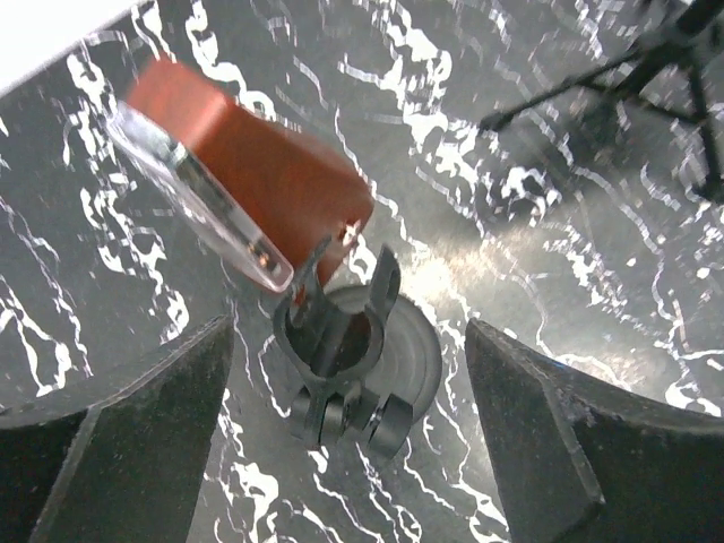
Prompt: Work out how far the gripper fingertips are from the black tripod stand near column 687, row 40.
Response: Approximately 10.3 in

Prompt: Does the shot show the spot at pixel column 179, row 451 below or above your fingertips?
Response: Below

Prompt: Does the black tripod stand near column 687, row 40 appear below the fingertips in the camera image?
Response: No

